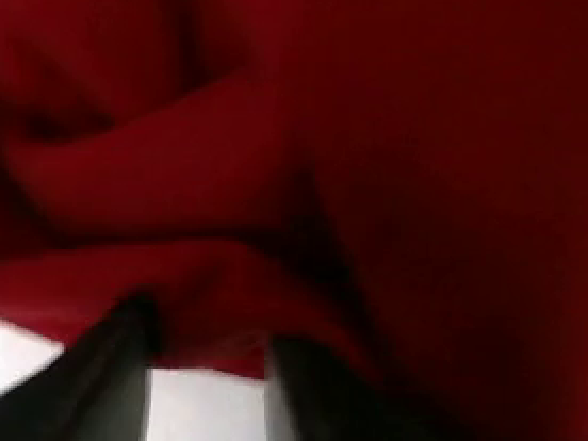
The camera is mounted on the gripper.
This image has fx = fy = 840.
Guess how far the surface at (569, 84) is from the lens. Approx. 0.137 meters
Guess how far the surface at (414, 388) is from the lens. Approx. 0.145 meters
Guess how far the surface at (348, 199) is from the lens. Approx. 0.143 meters
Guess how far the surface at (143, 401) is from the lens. Approx. 0.141 meters
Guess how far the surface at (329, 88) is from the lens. Approx. 0.139 meters
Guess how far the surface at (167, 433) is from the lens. Approx. 0.198 meters
